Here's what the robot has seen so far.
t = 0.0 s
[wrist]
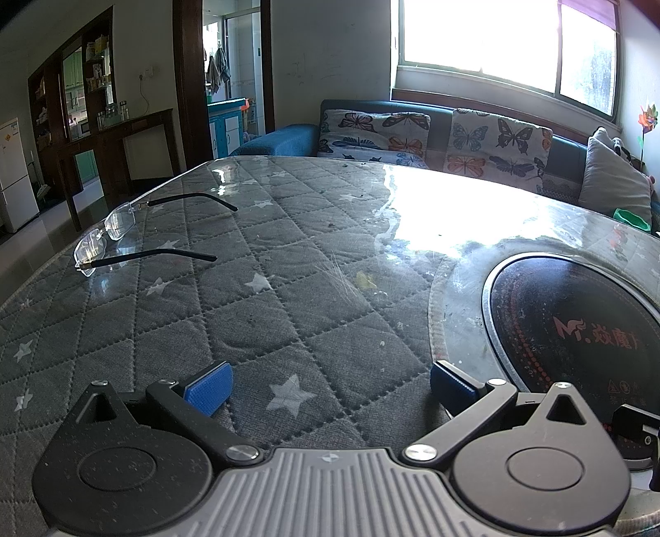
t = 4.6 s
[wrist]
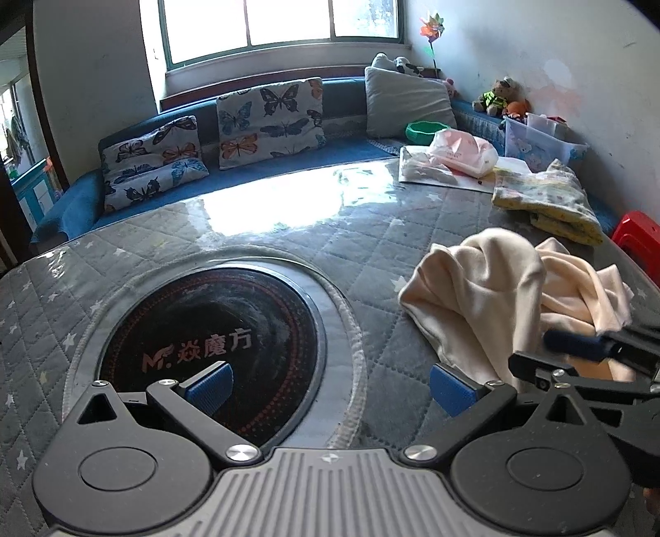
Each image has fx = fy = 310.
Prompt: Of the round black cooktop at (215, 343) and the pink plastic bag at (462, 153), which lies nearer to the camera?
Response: The round black cooktop.

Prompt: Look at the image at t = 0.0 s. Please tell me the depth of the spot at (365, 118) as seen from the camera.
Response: 59.3 in.

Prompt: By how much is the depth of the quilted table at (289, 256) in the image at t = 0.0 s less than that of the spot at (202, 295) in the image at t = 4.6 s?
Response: 2.3 in.

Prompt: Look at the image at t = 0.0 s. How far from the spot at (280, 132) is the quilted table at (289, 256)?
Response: 57.1 in.

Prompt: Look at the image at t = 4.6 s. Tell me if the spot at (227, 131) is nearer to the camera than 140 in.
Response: Yes.

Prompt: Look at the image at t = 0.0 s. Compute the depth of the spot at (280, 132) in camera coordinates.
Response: 56.6 in.

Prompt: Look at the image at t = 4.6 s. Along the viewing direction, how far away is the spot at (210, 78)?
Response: 70.3 in.

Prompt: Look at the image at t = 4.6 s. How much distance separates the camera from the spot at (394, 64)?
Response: 62.8 in.

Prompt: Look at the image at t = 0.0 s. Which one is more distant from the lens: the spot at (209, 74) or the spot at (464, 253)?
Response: The spot at (209, 74).

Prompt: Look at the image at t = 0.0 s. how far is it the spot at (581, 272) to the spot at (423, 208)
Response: 7.8 in.

